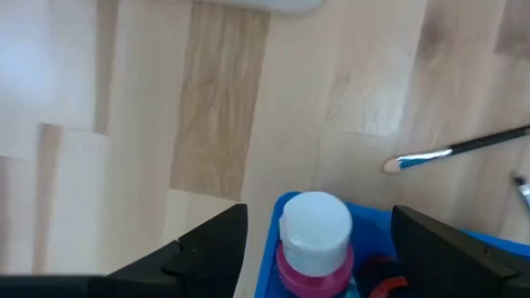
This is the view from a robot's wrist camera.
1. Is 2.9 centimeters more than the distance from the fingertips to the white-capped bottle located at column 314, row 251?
Yes
